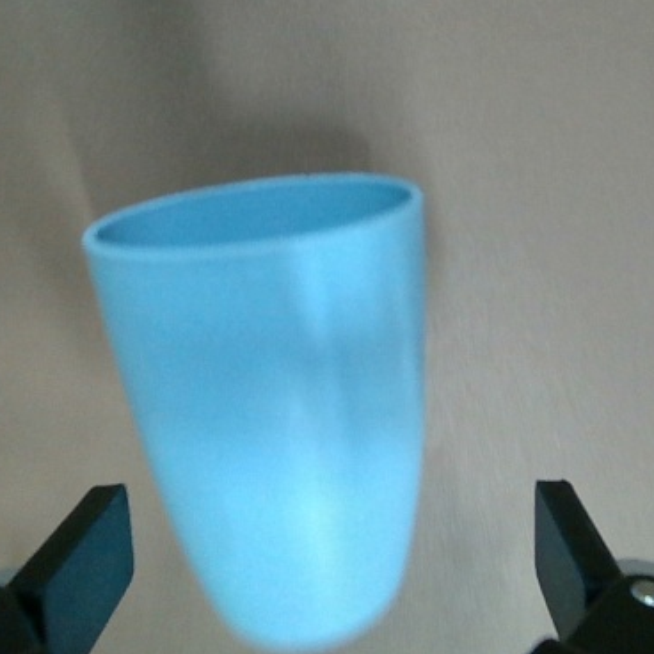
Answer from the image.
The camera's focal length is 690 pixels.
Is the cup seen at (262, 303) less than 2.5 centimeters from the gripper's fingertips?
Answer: no
